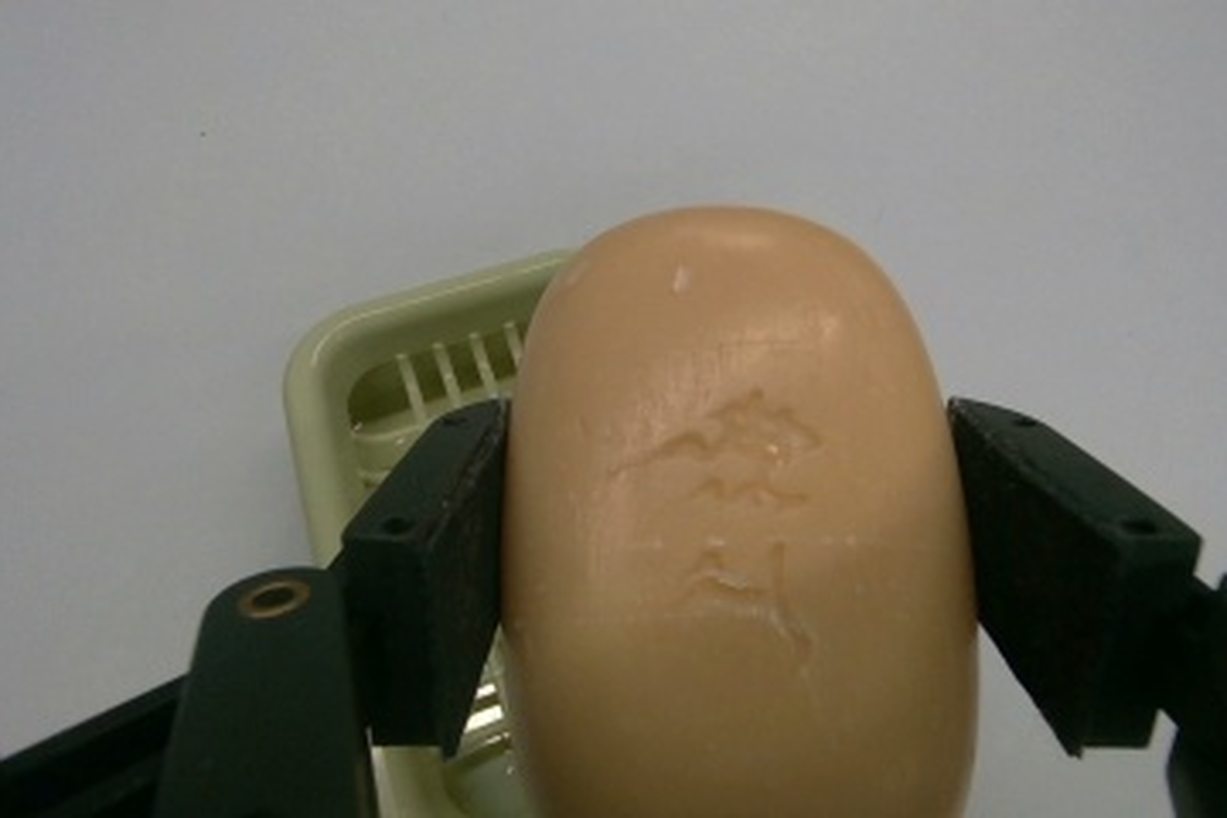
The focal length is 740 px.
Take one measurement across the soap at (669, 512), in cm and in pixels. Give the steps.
Real size ≈ 5.2 cm
Edges: (506, 512), (962, 512)
Size in pixels = 962 - 506 = 456 px
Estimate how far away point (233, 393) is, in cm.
19.1
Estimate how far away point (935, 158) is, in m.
0.246
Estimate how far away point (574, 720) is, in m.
0.074
